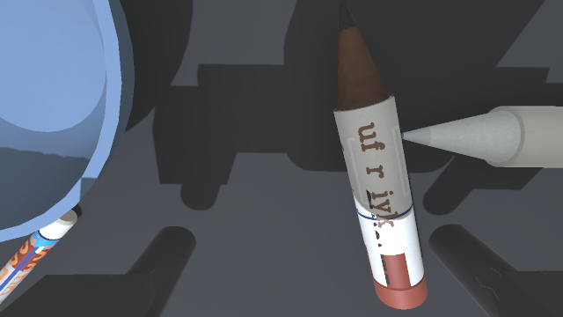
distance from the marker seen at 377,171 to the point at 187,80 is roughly 6.6 cm
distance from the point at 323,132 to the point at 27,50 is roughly 9.6 cm
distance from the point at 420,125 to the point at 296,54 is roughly 4.8 cm
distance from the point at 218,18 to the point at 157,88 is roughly 3.0 cm
